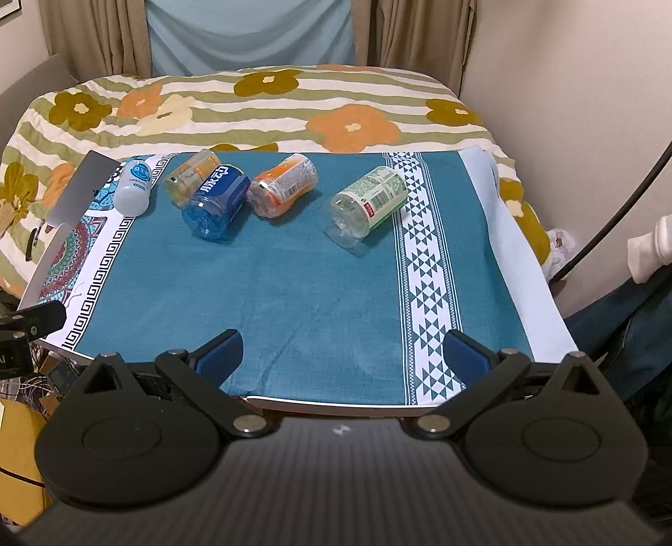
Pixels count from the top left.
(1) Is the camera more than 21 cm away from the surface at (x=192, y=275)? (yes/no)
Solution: yes
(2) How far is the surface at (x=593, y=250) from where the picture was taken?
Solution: 65.3 cm
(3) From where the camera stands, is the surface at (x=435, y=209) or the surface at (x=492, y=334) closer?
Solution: the surface at (x=492, y=334)
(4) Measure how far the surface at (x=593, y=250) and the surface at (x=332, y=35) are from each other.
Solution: 153.6 cm
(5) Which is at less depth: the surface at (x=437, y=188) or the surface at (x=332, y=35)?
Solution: the surface at (x=437, y=188)
